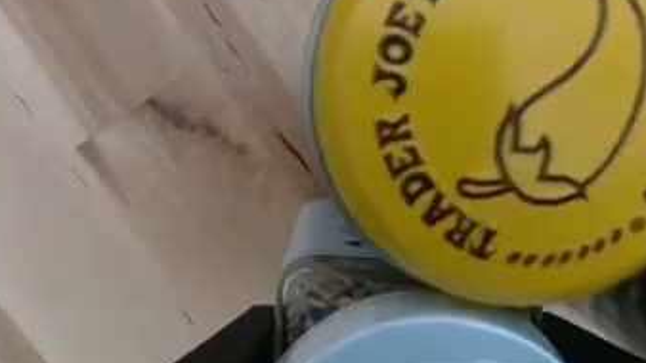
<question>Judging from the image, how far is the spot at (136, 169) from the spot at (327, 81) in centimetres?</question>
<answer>12.0 centimetres</answer>
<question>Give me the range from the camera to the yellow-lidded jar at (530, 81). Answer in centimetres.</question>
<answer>6.5 centimetres</answer>
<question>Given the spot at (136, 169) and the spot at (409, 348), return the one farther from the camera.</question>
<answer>the spot at (136, 169)</answer>
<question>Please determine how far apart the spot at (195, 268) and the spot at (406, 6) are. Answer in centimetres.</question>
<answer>13.0 centimetres</answer>
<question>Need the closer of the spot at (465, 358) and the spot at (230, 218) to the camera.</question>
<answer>the spot at (465, 358)</answer>
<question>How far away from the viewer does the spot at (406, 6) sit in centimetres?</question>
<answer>6.5 centimetres</answer>
